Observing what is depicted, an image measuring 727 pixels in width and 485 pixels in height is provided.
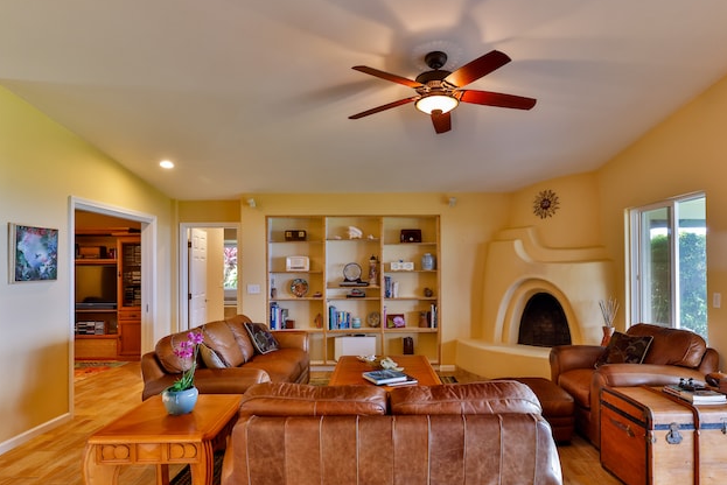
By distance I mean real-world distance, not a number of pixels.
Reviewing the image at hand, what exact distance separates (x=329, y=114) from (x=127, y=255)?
14.1 feet

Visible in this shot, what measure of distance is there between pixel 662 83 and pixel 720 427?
7.91ft

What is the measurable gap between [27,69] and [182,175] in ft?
6.78

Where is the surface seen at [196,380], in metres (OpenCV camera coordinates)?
(-1.20, 1.00, 2.98)

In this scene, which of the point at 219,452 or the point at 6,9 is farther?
the point at 219,452

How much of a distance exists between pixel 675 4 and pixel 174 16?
285 centimetres

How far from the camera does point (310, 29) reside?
246cm

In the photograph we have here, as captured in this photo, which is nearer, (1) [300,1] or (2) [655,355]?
(1) [300,1]

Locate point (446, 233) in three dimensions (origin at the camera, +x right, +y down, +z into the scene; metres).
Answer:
(1.11, -0.12, 5.48)

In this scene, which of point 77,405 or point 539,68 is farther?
point 77,405

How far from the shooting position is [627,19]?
2.41 m

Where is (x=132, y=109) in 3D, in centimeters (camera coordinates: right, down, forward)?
(-190, -110, 340)

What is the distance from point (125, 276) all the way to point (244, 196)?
2.28 m

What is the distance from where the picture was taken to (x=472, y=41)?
255cm

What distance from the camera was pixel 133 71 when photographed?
9.49 ft

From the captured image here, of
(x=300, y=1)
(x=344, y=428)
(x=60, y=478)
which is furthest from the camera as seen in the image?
(x=60, y=478)

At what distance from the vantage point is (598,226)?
4808 mm

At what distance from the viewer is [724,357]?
3060 millimetres

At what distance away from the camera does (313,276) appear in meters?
5.74

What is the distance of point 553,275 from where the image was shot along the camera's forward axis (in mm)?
4695

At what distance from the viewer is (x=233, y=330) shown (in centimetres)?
399

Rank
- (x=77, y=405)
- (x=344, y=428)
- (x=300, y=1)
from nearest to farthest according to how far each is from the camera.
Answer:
1. (x=344, y=428)
2. (x=300, y=1)
3. (x=77, y=405)

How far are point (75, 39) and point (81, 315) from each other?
488 centimetres
